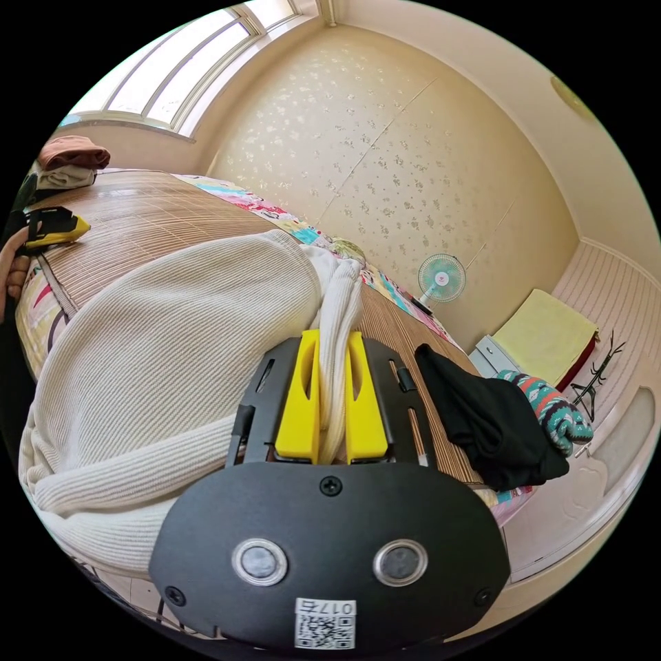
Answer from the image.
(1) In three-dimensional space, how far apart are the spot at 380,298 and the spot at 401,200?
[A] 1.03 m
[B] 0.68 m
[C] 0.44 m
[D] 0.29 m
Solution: A
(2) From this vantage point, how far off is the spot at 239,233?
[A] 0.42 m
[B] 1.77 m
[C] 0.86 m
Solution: A
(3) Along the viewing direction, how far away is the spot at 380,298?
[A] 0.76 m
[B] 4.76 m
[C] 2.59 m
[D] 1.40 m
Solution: A
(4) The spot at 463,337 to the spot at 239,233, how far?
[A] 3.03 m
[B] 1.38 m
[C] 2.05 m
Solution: C
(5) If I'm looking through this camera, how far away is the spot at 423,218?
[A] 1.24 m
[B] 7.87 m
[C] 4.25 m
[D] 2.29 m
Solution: A
